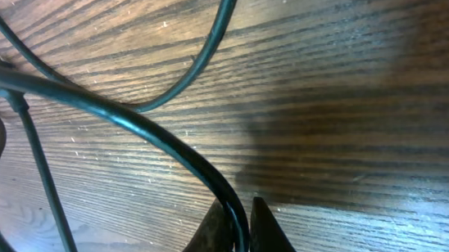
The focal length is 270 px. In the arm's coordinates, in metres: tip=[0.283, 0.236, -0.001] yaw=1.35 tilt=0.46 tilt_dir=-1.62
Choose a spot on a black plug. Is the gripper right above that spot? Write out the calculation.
Black plug: pixel (14, 101)
Going straight down, the gripper lands at: (255, 193)
Gap right in the image ≈ -0.151 m
Gap up in the image ≈ 0.008 m
Image right, in the arm's axes = (cos(yaw), sin(yaw)) = (cos(1.35), sin(1.35)) = (0.219, 0.976)
Image up, in the arm's axes = (-sin(yaw), cos(yaw)) = (-0.976, 0.219)
Move = gap right * image right + gap up * image up = -0.151 * (0.219, 0.976) + 0.008 * (-0.976, 0.219) = (-0.041, -0.146) m
Target = tip + move = (0.283, 0.236) + (-0.041, -0.146) = (0.242, 0.090) m
Length of the move = sqrt((-0.041)^2 + (-0.146)^2) = 0.152 m
Lined up (within 0.02 m)? 0.152 >= 0.02, so no
